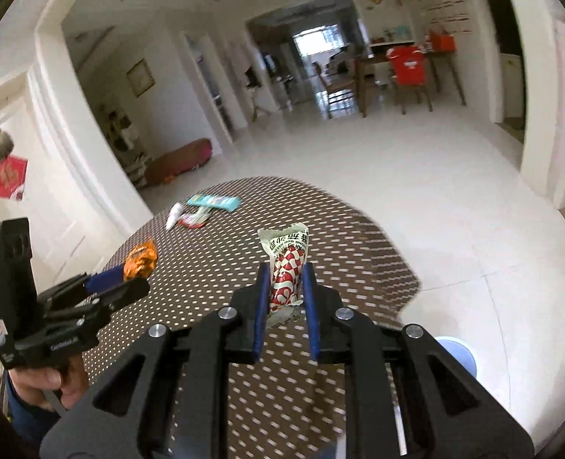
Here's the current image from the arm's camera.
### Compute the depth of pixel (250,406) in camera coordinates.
It's roughly 154 mm from the lens.

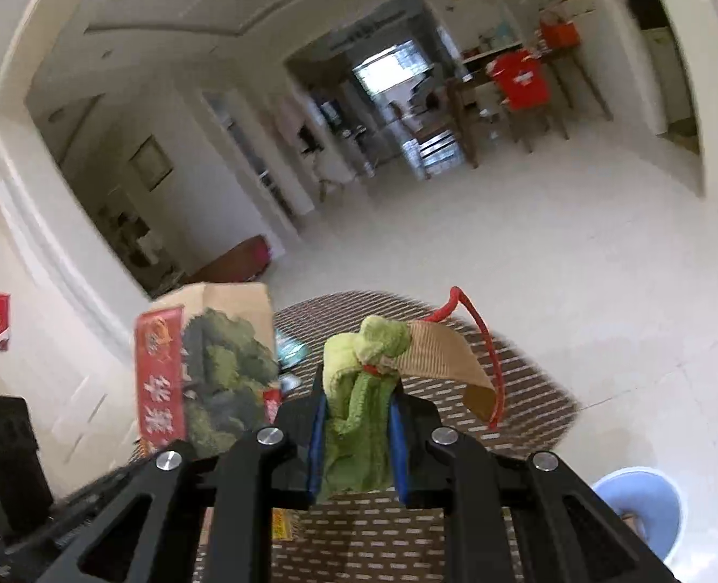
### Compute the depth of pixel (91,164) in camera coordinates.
It's roughly 3076 mm from the lens.

